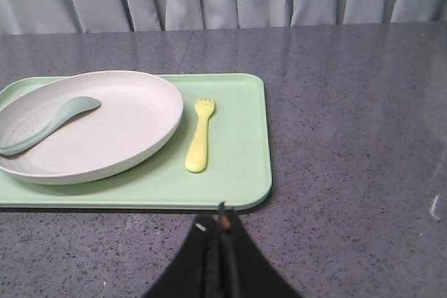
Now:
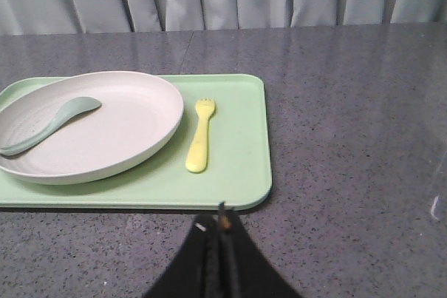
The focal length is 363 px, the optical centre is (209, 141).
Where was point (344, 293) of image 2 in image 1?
[344, 293]
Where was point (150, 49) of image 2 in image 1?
[150, 49]
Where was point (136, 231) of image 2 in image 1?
[135, 231]
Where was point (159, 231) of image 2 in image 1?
[158, 231]
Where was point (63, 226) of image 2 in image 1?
[62, 226]
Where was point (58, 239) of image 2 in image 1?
[58, 239]
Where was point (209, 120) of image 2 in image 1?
[209, 119]
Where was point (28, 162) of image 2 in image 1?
[27, 162]
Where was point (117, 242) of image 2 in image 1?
[117, 242]
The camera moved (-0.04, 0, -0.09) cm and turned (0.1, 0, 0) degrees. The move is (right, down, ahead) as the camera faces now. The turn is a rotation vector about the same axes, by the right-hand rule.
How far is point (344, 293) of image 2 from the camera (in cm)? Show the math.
Same point in image 1: (344, 293)
Lens distortion: small
With the camera's turn undone = (344, 293) rotated by (-0.1, 0, 0) degrees = (344, 294)
Shift in y = 294 − 293 = 1 px, too small to triangulate
Depth by eye ≈ 26.3 cm
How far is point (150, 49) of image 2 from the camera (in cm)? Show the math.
Same point in image 1: (150, 49)
Lens distortion: small
With the camera's turn undone = (150, 49) rotated by (-0.1, 0, 0) degrees = (150, 50)
Shift in y = 50 − 49 = 1 px, too small to triangulate
Depth by eye ≈ 67.5 cm
